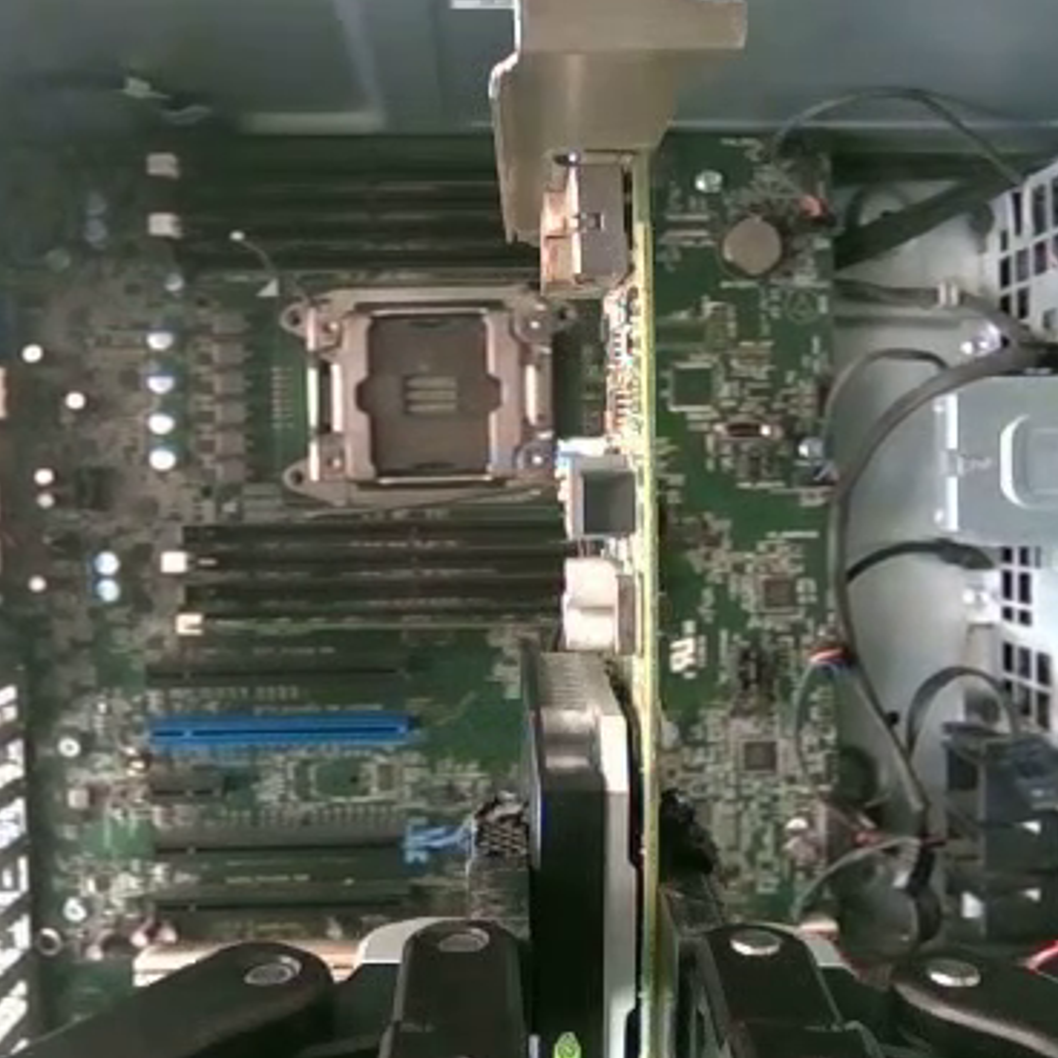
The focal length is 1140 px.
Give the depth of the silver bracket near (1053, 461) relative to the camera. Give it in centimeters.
Around 32.5 cm.
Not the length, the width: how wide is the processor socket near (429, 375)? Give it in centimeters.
Around 8.4 cm.
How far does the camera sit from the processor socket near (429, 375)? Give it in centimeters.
Around 39.5 cm.
